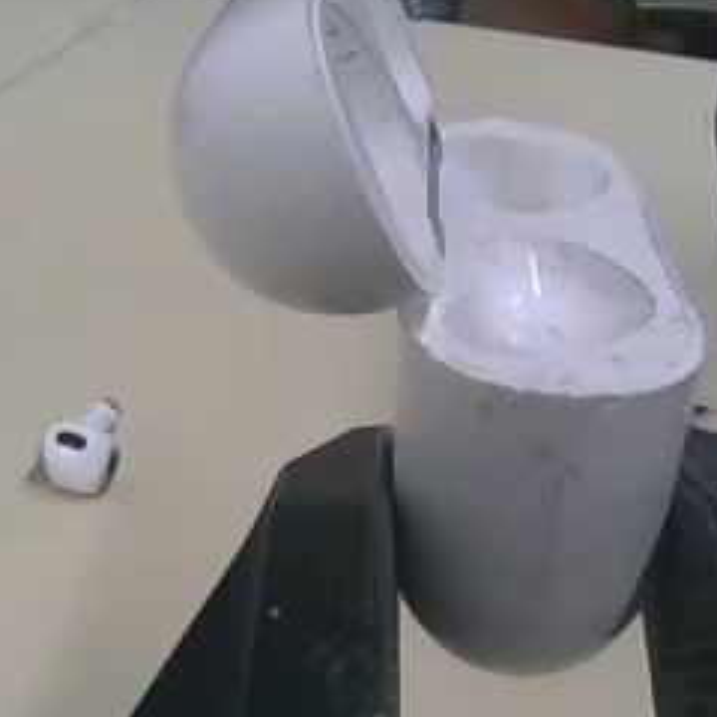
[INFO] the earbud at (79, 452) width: 1.6 centimetres
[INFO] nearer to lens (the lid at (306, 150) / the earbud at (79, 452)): the lid
